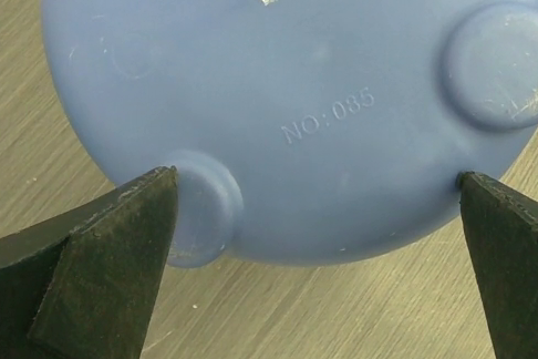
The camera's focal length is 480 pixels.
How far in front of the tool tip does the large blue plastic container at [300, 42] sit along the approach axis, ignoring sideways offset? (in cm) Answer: 2.9 cm from the fingertips.
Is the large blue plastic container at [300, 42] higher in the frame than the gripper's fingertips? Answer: Yes.
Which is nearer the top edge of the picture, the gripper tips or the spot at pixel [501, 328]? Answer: The gripper tips are nearer the top of the picture than the spot at pixel [501, 328].
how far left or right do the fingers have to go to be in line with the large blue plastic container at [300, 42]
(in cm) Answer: It's 0.5 cm to the left.
